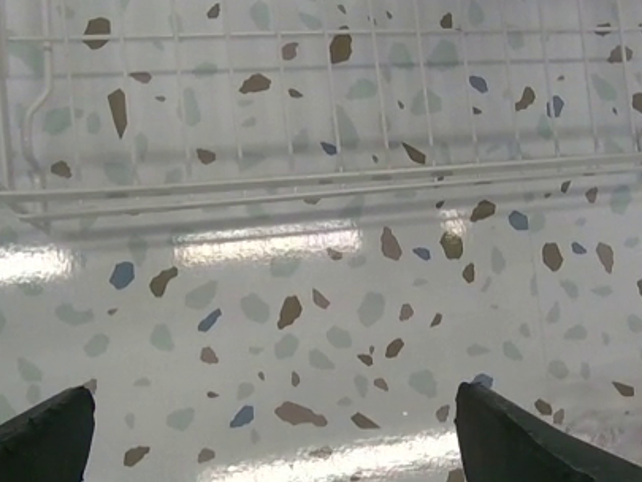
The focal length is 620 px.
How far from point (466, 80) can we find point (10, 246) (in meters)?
0.29

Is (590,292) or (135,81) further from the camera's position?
(590,292)

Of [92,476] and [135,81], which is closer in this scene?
[92,476]

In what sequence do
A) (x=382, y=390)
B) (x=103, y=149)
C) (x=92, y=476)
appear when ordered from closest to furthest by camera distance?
(x=92, y=476)
(x=103, y=149)
(x=382, y=390)

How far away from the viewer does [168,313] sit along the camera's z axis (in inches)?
13.43

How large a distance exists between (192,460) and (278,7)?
0.27 m

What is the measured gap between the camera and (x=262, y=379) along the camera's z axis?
34.9 cm

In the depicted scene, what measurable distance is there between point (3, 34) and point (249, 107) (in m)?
0.14

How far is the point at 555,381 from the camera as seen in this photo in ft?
1.30

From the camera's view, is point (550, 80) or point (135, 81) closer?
point (135, 81)

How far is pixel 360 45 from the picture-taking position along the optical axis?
0.39m

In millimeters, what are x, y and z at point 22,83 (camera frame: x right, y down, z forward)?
(-162, -85, 337)

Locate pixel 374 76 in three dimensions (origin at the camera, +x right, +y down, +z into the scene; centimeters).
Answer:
(3.3, -10.0, 38.8)

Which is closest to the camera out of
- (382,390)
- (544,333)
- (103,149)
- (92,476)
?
(92,476)

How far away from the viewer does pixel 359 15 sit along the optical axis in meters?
0.39

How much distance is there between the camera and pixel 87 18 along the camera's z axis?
35.0 cm

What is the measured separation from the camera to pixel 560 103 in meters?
0.42

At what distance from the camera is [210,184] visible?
34.1 centimetres

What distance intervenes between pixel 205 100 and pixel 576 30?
0.25 metres

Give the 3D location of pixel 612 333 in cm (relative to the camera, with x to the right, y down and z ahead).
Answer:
(19.4, 6.2, 40.9)

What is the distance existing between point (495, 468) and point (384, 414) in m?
0.26

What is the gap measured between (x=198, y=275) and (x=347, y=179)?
10.3 centimetres

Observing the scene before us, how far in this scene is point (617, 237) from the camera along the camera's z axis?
16.47 inches
